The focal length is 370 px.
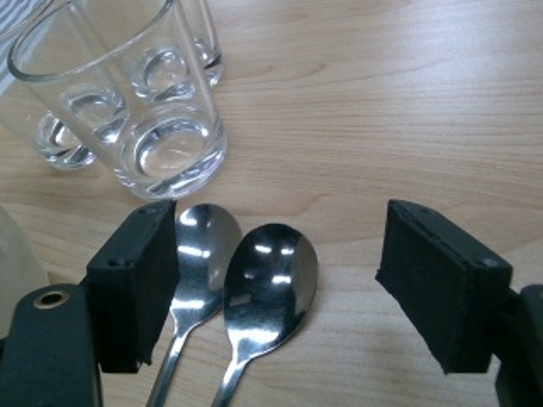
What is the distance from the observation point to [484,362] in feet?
0.250

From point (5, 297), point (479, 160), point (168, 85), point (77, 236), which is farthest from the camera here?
point (77, 236)

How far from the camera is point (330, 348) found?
5.32 inches

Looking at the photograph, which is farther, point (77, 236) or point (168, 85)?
point (77, 236)

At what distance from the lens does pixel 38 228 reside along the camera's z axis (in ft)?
0.663

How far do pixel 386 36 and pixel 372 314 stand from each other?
0.570ft

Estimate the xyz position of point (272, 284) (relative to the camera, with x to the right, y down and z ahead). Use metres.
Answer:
(0.000, 0.030, 0.135)

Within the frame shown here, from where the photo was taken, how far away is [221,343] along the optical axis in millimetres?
144

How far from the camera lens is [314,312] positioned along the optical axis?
0.472ft

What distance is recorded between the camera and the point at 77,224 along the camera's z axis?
0.197 meters

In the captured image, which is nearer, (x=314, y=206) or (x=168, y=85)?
(x=168, y=85)

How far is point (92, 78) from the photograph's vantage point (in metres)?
0.126

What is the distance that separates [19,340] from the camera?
0.054 meters

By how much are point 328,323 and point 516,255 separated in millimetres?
74

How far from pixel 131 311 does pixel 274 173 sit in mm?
127

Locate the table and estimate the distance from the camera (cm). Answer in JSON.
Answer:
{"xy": [347, 151], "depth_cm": 18.5}

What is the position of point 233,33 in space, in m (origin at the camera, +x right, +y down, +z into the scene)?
(-0.029, -0.128, 0.274)

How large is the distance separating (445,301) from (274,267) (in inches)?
2.70
